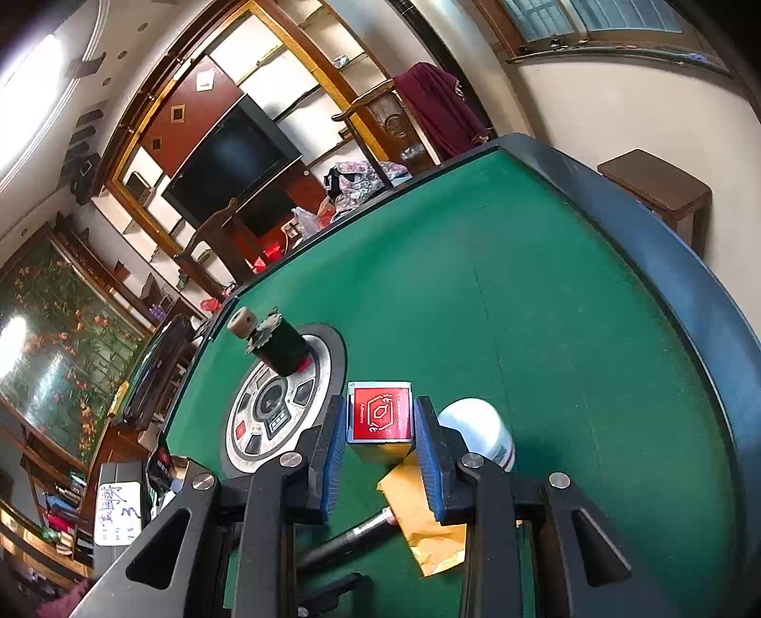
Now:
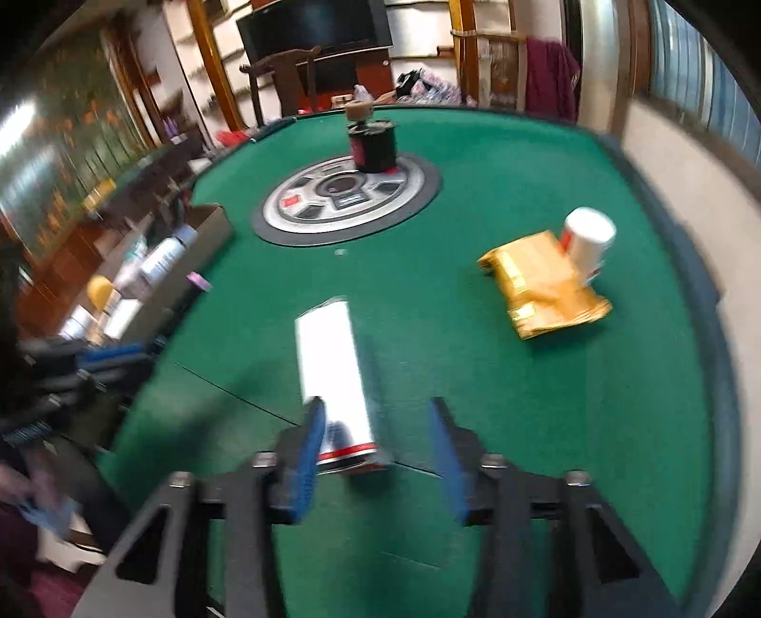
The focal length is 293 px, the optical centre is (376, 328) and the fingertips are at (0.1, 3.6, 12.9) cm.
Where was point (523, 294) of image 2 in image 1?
[413, 534]
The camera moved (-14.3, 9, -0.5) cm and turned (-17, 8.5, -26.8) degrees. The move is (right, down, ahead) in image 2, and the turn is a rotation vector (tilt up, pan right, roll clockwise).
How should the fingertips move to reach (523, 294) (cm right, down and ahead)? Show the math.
Same point in image 1: (413, 534)
Lens distortion: too large to triangulate
Depth ≈ 16.5 cm
Right of the camera ≈ 9.2 cm
Down from the camera ≈ -2.2 cm
Offset = (right, down, depth) - fingertips = (9.2, -2.2, 16.5) - (0.1, 3.6, 12.9) = (9.1, -5.8, 3.6) cm
Would closing now pinch that exact spot? no
